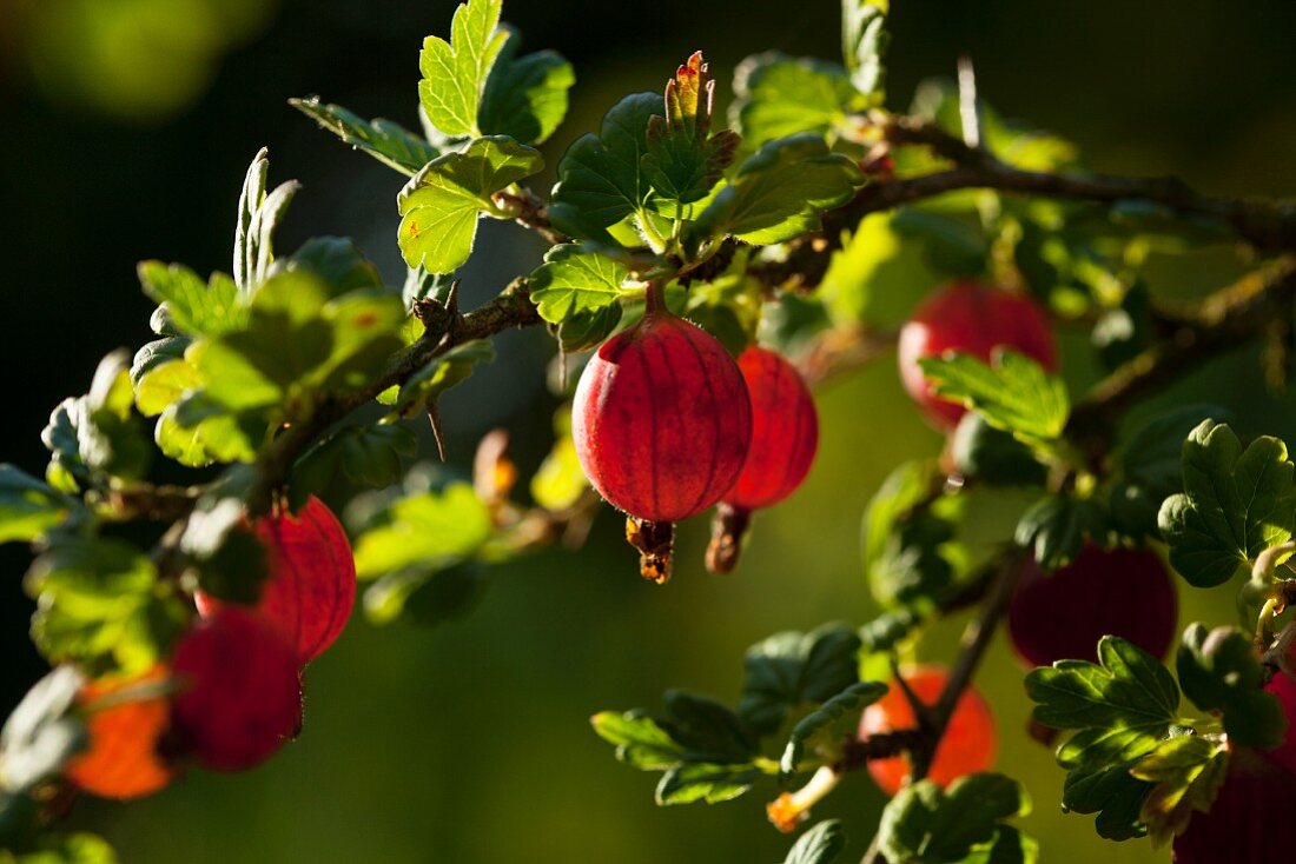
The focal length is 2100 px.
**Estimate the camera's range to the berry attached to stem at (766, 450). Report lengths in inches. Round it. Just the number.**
8

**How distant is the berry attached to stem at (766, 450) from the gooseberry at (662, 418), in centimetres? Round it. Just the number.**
3

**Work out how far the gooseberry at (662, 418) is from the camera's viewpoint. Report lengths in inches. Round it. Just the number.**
7

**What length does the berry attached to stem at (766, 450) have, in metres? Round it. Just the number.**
0.02

